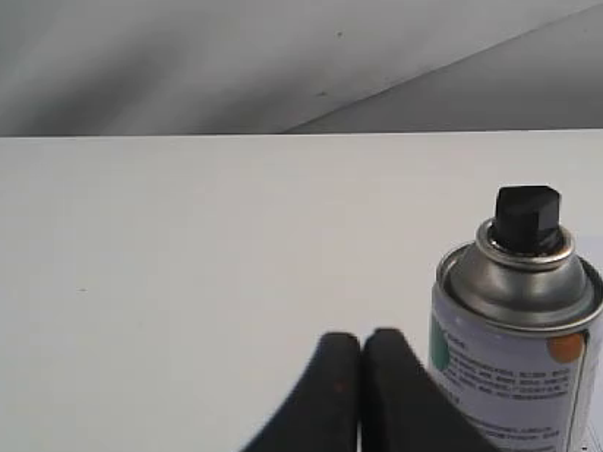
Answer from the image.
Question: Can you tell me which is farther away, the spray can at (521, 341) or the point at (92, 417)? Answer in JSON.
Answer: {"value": "point at (92, 417)"}

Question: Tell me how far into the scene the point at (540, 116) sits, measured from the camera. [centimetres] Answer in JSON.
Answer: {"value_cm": 77.8}

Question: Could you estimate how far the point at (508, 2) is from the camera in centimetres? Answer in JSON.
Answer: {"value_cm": 71.0}

